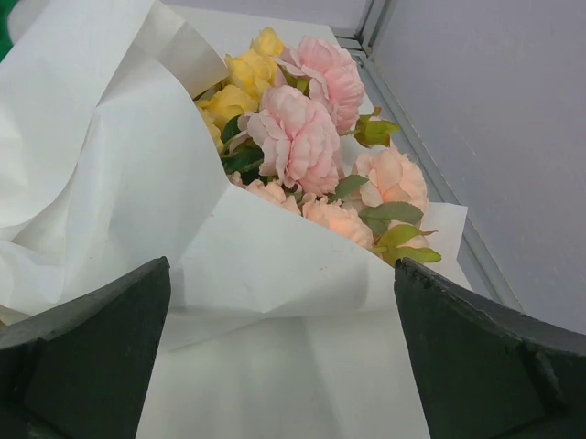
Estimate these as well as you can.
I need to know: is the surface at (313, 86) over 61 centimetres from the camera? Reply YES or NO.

NO.

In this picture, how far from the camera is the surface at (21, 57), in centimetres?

Its depth is about 16.5 centimetres.

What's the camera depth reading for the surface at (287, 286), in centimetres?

Maybe 17.5 centimetres.

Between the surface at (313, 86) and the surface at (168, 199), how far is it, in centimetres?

12.9 centimetres

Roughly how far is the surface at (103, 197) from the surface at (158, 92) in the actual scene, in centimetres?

Best guess: 4.8 centimetres.

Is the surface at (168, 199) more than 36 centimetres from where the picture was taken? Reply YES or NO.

NO.

